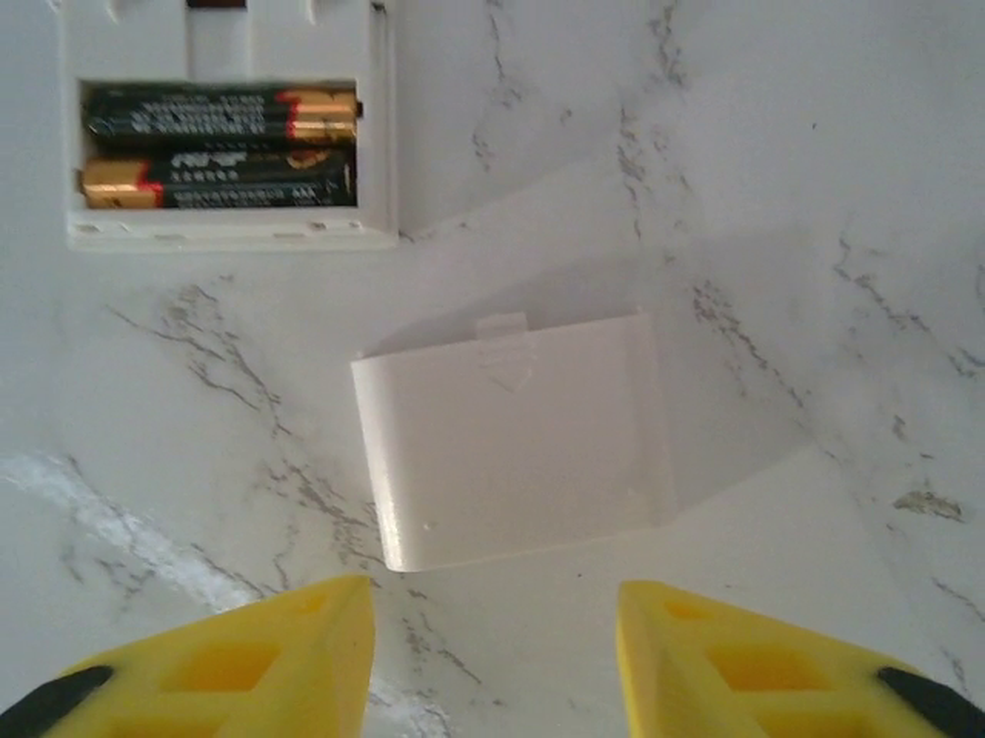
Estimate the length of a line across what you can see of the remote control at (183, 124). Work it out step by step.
Real size ≈ 5.2 cm
Endpoints: (64, 125), (393, 123)
Apparent size = √((393 − 64)² + (125 − 123)²) = 329 px
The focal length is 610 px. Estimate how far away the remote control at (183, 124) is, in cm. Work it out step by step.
Distance from the camera = focal length × real size / apparent size = 610 × 5.2 / 329 = 9.6 cm
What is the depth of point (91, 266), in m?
0.11
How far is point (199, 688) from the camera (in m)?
0.07
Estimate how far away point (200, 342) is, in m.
0.11
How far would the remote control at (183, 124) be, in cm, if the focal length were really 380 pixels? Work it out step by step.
Distance from the camera = focal length × real size / apparent size = 380 × 5.2 / 329 = 6.0 cm
